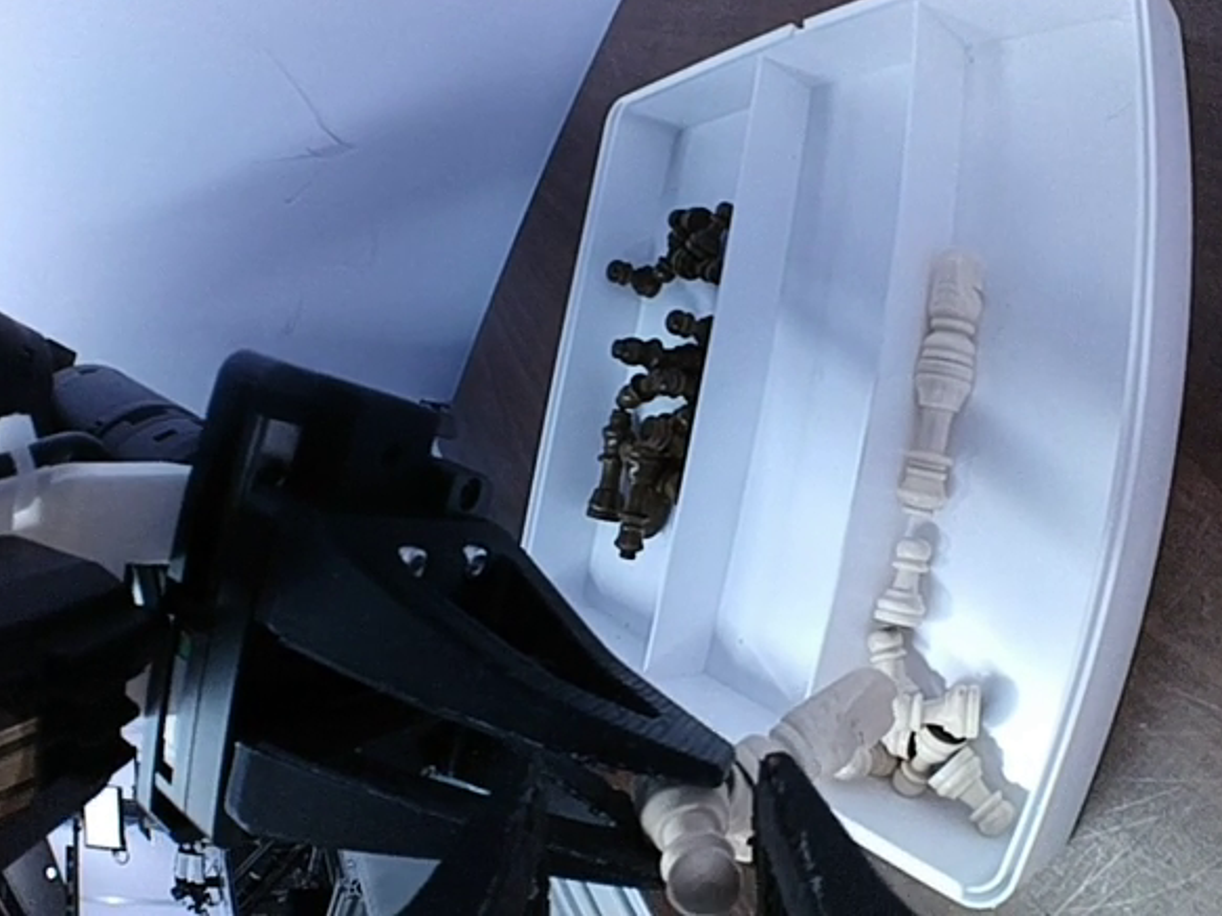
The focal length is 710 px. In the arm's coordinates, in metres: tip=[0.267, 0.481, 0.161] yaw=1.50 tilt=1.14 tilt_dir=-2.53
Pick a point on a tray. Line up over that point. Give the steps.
Tray: at (1049, 183)
Spot straight below the gripper: (718, 778)
Offset right in the picture ≈ 0.035 m
Offset up in the picture ≈ 0.153 m
Picture right, in the arm's axes = (cos(yaw), sin(yaw)) = (cos(1.50), sin(1.50)) = (0.071, 0.997)
Picture up, in the arm's axes = (-sin(yaw), cos(yaw)) = (-0.997, 0.071)
Move = offset right × picture right + offset up × picture up = 0.035 × (0.071, 0.997) + 0.153 × (-0.997, 0.071) = (-0.150, 0.046) m
Target = tip + move = (0.267, 0.481) + (-0.150, 0.046) = (0.117, 0.527) m
Length of the move = √((-0.150)² + 0.046²) = 0.157 m
Lined up before the move (within 0.02 m)? 0.157 ≥ 0.02, so no
